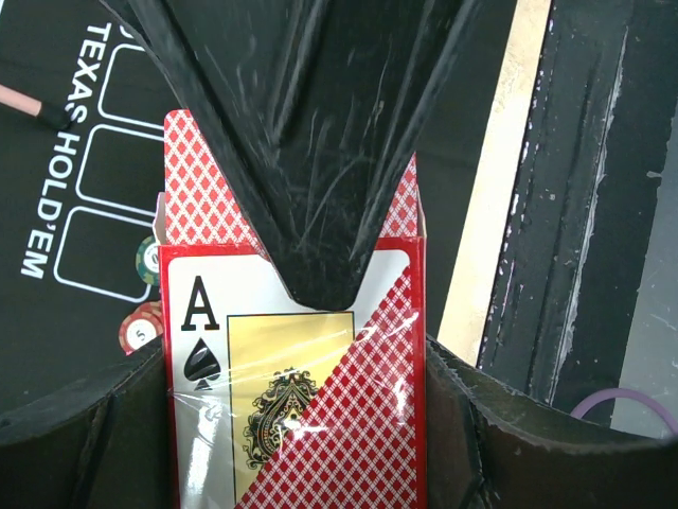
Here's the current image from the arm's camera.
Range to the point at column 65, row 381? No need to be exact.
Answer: approximately 16 inches
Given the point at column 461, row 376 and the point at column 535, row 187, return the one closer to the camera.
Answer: the point at column 461, row 376
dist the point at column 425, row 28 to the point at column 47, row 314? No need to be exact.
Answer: approximately 17 inches
